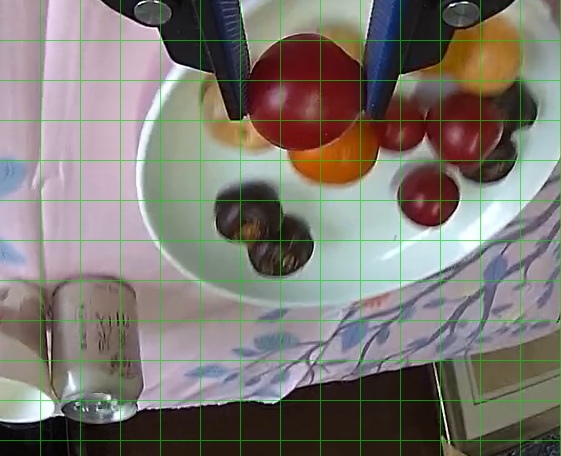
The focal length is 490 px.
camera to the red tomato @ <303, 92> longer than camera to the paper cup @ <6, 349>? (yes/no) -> No
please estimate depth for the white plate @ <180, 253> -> 28.6 cm
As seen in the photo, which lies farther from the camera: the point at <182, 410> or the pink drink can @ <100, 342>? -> The point at <182, 410>
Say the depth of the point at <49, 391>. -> 28.4 cm
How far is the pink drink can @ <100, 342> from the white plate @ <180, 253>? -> 8.6 cm
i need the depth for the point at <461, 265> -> 43.1 cm
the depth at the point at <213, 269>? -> 31.0 cm
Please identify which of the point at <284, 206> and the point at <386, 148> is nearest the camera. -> The point at <386, 148>
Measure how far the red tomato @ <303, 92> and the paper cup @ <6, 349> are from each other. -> 26.2 cm
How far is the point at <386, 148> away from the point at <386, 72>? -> 16.3 cm
